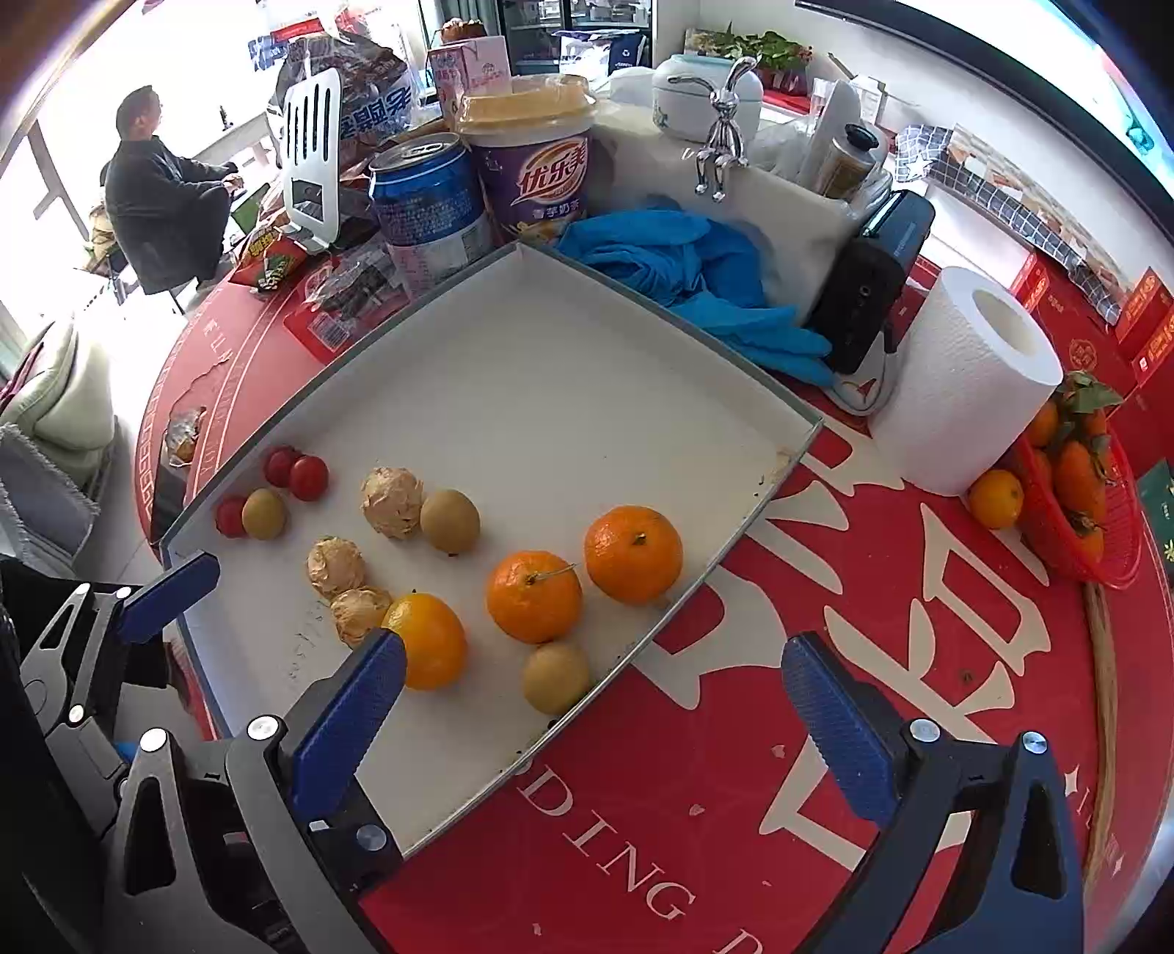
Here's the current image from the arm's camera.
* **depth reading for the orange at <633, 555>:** 158 mm
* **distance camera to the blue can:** 181 mm
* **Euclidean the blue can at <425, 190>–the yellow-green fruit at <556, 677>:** 235 mm
